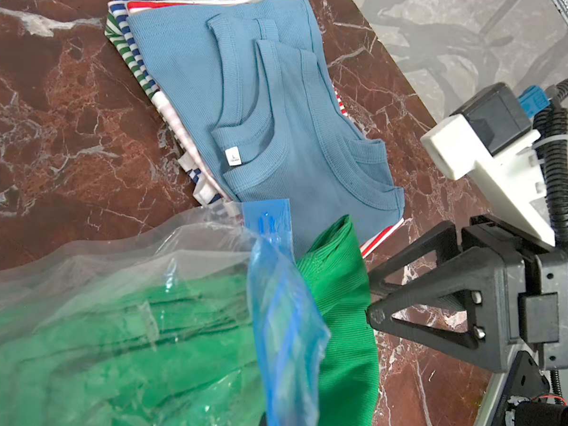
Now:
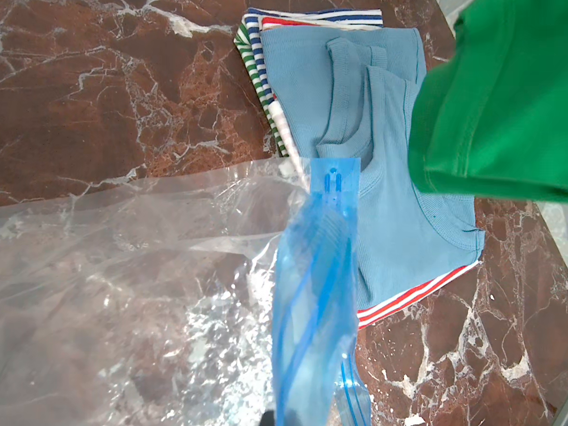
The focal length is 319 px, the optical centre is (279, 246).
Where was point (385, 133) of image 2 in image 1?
[286, 106]
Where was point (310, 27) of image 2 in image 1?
[184, 7]
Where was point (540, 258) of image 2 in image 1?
[467, 204]
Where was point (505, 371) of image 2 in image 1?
[448, 319]
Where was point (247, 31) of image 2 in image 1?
[116, 21]
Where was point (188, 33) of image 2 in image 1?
[48, 32]
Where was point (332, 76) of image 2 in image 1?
[219, 56]
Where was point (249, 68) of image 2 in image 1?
[128, 61]
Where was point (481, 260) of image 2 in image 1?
[408, 218]
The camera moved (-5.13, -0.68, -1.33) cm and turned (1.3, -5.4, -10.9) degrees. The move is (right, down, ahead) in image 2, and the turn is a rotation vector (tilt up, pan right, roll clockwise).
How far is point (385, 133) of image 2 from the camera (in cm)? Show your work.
Match in image 1: (286, 106)
Lens distortion: small, but non-square pixels can throw off triangulation
Estimated depth ≈ 34.2 cm
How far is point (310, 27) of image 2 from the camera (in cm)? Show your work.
Match in image 1: (184, 7)
Lens distortion: small, but non-square pixels can throw off triangulation
Estimated depth ≈ 32.5 cm
